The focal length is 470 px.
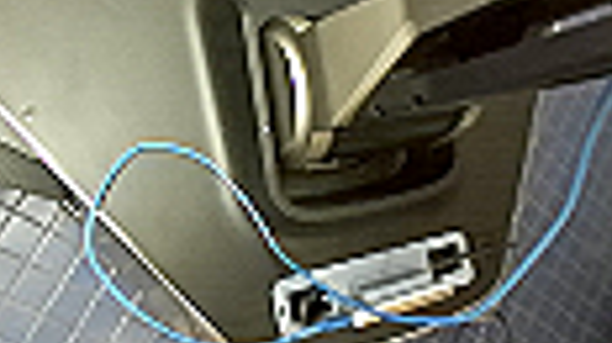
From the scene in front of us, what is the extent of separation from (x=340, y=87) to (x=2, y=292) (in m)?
0.552

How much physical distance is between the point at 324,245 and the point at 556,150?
2.737 feet

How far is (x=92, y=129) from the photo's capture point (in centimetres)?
35.7

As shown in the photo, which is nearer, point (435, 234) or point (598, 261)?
point (435, 234)

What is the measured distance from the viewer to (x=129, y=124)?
14.61 inches

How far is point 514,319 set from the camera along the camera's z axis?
3.426ft

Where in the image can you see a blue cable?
(92, 250)

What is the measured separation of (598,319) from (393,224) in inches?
37.69

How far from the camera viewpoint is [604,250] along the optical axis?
3.877 feet

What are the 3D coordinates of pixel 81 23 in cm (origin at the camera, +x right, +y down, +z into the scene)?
(-18.1, -12.0, 36.6)

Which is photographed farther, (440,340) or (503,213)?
(440,340)

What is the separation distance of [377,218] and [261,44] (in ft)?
0.651

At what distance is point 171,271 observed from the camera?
1.221 feet

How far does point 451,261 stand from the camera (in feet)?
1.632

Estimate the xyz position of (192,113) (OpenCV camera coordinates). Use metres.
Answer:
(-0.097, -0.049, 0.396)

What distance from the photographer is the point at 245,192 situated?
0.402 meters

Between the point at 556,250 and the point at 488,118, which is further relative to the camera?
the point at 556,250

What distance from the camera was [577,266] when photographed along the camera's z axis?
114.0cm
